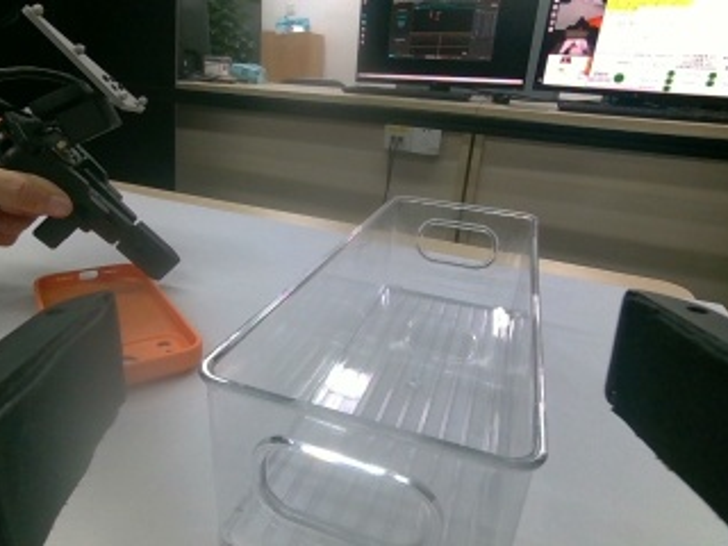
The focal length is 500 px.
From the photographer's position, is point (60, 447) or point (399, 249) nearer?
point (60, 447)

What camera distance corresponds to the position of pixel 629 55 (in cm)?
156.3

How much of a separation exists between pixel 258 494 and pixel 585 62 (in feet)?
5.862

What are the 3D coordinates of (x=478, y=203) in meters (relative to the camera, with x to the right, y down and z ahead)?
(0.351, -0.215, 1.564)

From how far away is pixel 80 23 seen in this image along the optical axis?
1343 mm

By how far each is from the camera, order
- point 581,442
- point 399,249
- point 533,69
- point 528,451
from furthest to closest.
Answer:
1. point 533,69
2. point 399,249
3. point 581,442
4. point 528,451

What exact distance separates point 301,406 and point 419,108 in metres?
1.391

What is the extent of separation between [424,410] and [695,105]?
1.710 meters

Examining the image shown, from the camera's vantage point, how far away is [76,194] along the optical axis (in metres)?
0.296

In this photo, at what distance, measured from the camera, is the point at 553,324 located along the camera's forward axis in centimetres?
36.2

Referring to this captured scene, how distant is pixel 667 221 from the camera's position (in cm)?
142.9

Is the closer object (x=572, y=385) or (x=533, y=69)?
(x=572, y=385)

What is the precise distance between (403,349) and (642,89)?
1.632 meters

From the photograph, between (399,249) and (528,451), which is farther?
(399,249)

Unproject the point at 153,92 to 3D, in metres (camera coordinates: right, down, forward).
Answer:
(-0.602, -0.518, 1.361)

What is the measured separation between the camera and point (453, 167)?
1536 millimetres

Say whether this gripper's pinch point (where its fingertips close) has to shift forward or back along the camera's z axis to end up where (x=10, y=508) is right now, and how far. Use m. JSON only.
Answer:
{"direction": "back", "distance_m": 0.059}

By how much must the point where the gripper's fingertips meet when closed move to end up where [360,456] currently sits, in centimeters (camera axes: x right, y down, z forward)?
(0.0, 4.4, 2.3)

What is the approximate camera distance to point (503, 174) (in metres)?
1.514

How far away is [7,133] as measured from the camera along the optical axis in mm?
276

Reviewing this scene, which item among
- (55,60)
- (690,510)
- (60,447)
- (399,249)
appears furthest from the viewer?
(55,60)

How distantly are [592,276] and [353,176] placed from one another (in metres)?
1.177

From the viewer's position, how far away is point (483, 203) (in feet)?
5.123

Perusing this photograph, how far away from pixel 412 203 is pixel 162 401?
215 mm

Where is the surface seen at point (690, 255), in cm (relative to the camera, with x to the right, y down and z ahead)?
(89.8, -4.7, 144.4)

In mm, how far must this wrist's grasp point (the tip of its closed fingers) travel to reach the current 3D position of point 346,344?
197

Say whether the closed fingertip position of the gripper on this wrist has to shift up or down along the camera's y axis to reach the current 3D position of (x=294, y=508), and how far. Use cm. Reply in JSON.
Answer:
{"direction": "down", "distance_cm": 6.7}
